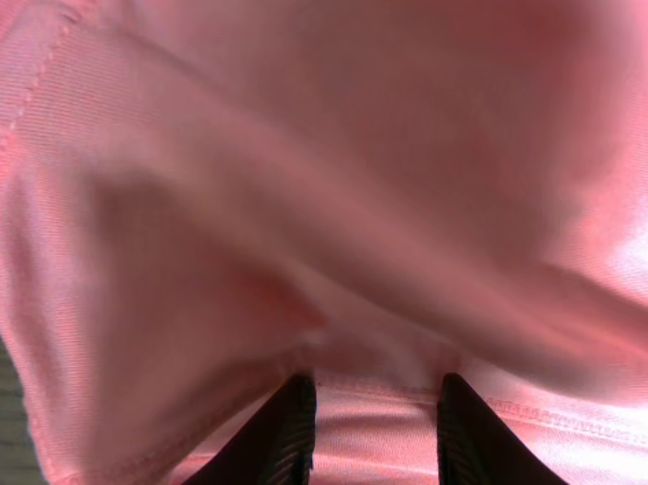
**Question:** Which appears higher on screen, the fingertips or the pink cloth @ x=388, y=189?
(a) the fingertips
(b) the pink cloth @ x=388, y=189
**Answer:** (b) the pink cloth @ x=388, y=189

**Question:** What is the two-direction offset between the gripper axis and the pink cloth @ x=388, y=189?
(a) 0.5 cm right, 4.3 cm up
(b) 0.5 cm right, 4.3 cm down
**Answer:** (a) 0.5 cm right, 4.3 cm up

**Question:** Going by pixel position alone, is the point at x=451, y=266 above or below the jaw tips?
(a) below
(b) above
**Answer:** (b) above

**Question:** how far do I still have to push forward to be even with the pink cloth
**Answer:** 1.0 cm

